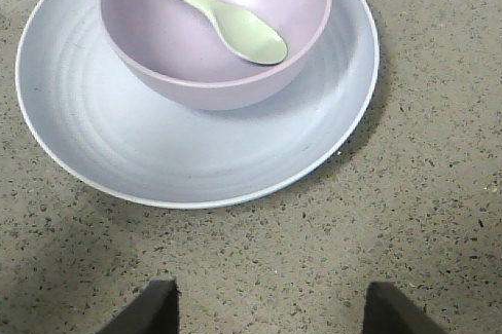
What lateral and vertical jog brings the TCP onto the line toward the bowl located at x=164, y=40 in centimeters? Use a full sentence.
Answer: Aiming the tool tip at the bowl located at x=164, y=40 without moving forward requires 6.8 cm left and 4.4 cm up.
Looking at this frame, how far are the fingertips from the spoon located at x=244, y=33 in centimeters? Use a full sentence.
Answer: The spoon located at x=244, y=33 sits 25.6 cm from the gripper's fingertips.
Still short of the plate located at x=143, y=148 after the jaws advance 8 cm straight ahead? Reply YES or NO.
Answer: YES
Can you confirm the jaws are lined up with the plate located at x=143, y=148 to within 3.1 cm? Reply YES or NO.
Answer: NO
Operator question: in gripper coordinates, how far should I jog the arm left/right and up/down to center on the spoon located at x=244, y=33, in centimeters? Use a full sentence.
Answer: The alignment correction needed for the spoon located at x=244, y=33 in the gripper's frame is 1.7 cm left and 4.8 cm up.
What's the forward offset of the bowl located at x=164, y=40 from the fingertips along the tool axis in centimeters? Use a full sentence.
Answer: The gripper's remaining advance to be level with the bowl located at x=164, y=40 is 24.3 cm.
